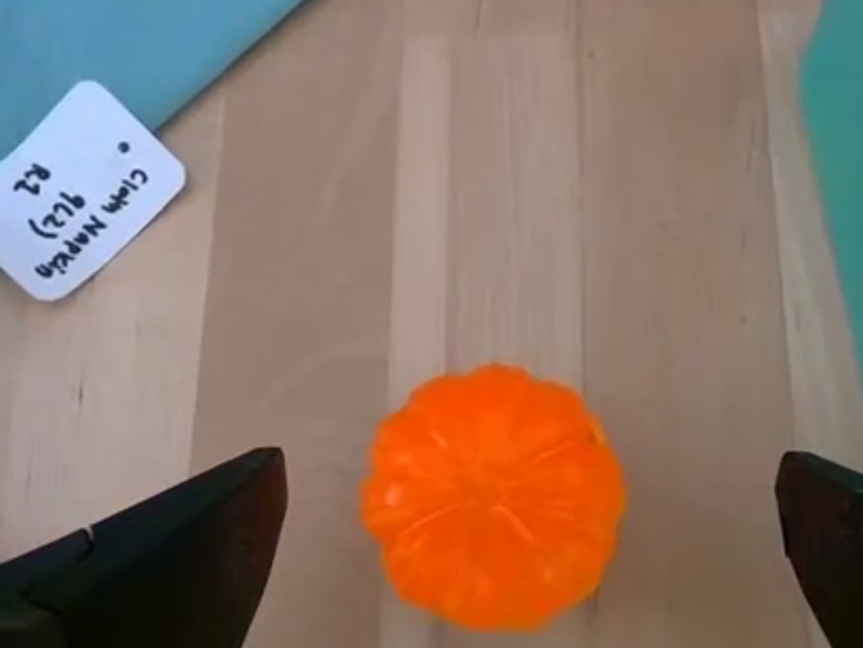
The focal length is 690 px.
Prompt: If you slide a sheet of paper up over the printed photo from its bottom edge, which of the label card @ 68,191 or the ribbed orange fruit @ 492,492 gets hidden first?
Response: The ribbed orange fruit.

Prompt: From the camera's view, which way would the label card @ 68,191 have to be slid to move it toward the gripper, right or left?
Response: Right.

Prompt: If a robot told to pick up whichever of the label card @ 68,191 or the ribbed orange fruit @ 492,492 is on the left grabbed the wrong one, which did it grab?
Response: The ribbed orange fruit.

